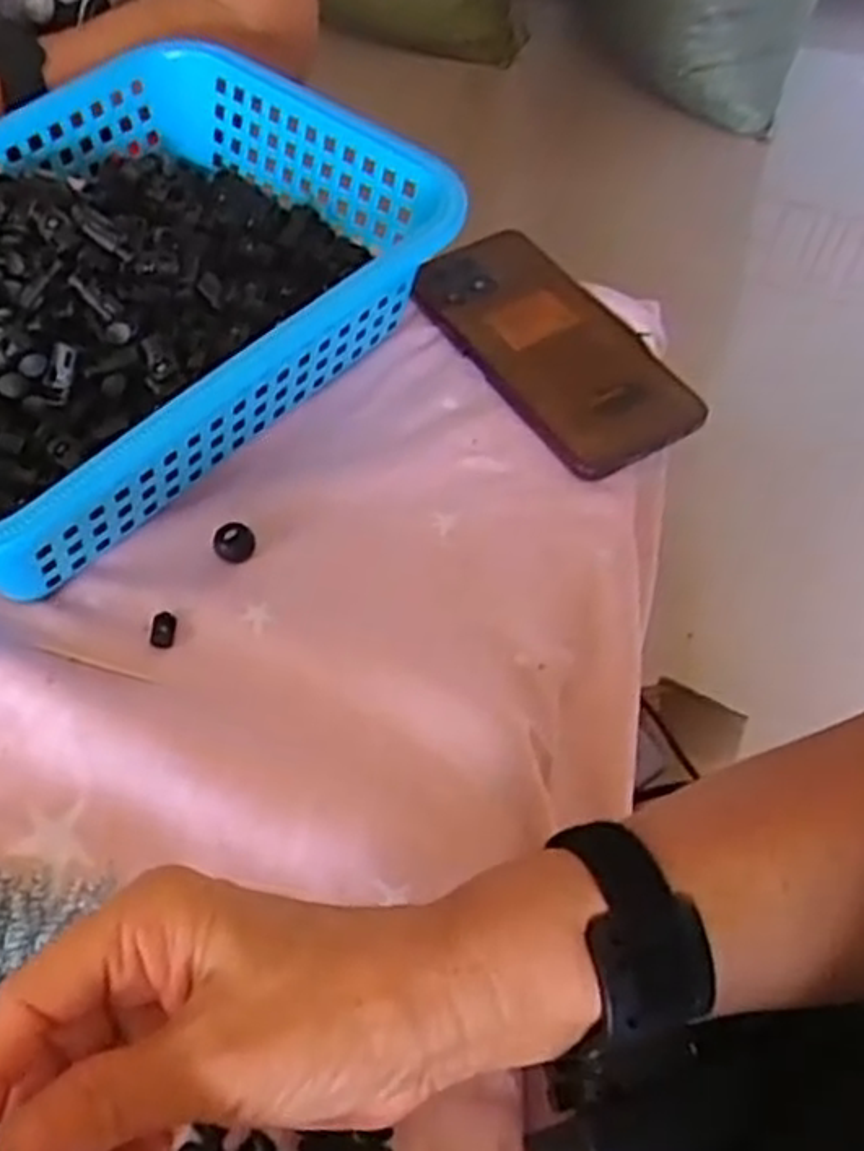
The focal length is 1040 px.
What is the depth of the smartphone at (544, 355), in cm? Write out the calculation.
Edge pixels: (456, 247), (651, 455)
Actual size parallel to the image plane ≈ 14.3 cm
Size in the image = sqrt((651 - 456)^2 + (455 - 247)^2) = 285 px
Distance from the camera = focal length * actual size / size in the image = 1040 * 14.3 / 285 = 52.2 cm
